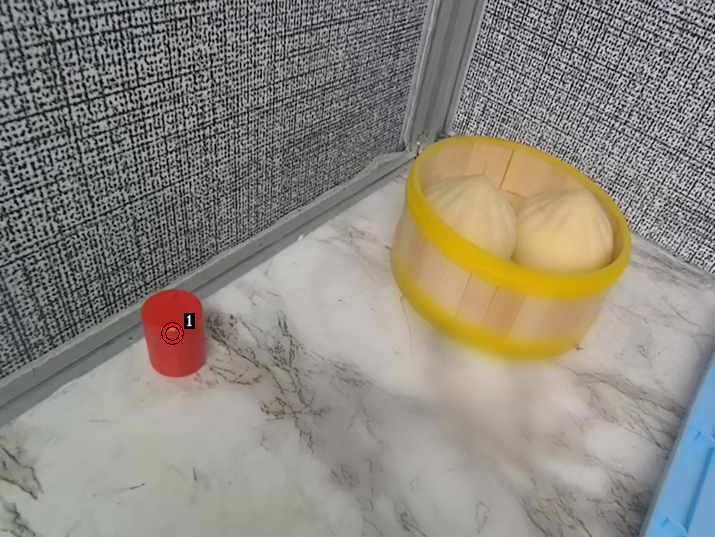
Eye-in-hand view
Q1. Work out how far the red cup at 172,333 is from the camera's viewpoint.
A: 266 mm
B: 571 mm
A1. A

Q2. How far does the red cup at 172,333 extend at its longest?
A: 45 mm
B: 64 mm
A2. A

